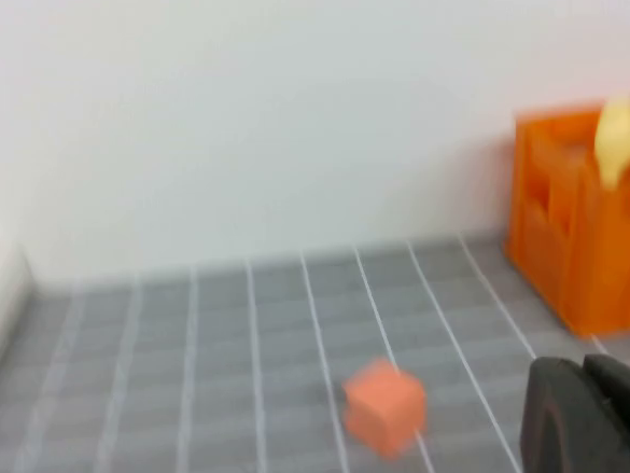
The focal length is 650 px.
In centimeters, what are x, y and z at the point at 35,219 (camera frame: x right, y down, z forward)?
(-23.4, -1.4, 55.0)

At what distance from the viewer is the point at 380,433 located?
38.4 centimetres

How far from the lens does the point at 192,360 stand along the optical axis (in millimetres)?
481

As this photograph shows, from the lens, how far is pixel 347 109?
21.04 inches

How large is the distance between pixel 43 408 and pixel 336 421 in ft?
0.657

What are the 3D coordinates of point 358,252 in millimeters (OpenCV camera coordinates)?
(40, 15, 598)

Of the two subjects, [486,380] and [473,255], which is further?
[473,255]

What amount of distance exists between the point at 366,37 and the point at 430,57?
0.180 ft

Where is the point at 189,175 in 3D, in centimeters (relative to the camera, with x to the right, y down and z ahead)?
(-10.5, -5.1, 54.6)

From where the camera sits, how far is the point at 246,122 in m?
0.530

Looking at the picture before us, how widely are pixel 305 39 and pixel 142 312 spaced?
0.256 m

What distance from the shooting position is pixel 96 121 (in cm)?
51.7

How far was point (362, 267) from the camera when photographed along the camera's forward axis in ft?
1.886

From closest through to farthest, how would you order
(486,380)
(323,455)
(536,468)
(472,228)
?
1. (536,468)
2. (323,455)
3. (486,380)
4. (472,228)

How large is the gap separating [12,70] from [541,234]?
419 mm

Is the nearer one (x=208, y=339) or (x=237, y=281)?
(x=208, y=339)

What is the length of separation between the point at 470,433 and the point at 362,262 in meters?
0.212

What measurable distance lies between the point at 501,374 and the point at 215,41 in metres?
0.321

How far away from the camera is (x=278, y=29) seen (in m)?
0.499

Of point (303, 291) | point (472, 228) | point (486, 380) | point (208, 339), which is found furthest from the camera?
point (472, 228)

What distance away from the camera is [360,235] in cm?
59.8

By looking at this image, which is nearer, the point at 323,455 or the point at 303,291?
the point at 323,455

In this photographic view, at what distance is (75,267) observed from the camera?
0.579 meters
